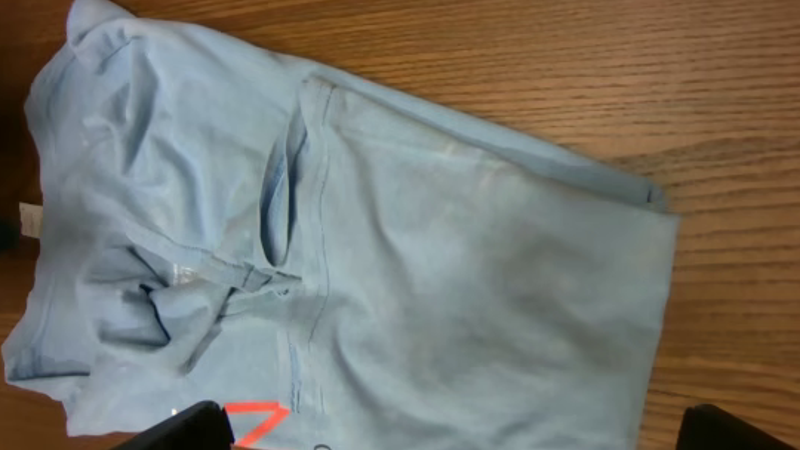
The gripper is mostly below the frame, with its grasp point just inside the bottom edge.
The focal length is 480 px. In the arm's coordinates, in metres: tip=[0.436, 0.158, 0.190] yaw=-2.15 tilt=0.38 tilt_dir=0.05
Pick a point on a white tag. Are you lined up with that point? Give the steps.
White tag: pixel (31, 210)
Where the gripper would land: (532, 272)
Gap right in the picture ≈ -0.395 m
Gap up in the picture ≈ 0.033 m
Picture right, in the arm's axes = (cos(yaw), sin(yaw)) = (cos(-2.15), sin(-2.15)) = (-0.547, -0.837)
Picture up, in the arm's axes = (-sin(yaw), cos(yaw)) = (0.837, -0.547)
Move = gap right × picture right + gap up × picture up = -0.395 × (-0.547, -0.837) + 0.033 × (0.837, -0.547) = (0.244, 0.313) m
New position = tip + move = (0.436, 0.158) + (0.244, 0.313) = (0.680, 0.471) m
Distance to move = √(0.244² + 0.313²) = 0.397 m
Lined up (within 0.02 m)? 0.397 ≥ 0.02, so no
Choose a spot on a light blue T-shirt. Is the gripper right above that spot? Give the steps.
Light blue T-shirt: pixel (341, 261)
Where the gripper would land: (532, 272)
Gap right in the picture ≈ -0.124 m
Gap up in the picture ≈ 0.003 m
Picture right, in the arm's axes = (cos(yaw), sin(yaw)) = (cos(-2.15), sin(-2.15)) = (-0.547, -0.837)
Picture up, in the arm's axes = (-sin(yaw), cos(yaw)) = (0.837, -0.547)
Move = gap right × picture right + gap up × picture up = -0.124 × (-0.547, -0.837) + 0.003 × (0.837, -0.547) = (0.070, 0.102) m
New position = tip + move = (0.436, 0.158) + (0.070, 0.102) = (0.506, 0.260) m
Distance to move = √(0.070² + 0.102²) = 0.124 m
Lined up (within 0.02 m)? 0.124 ≥ 0.02, so no
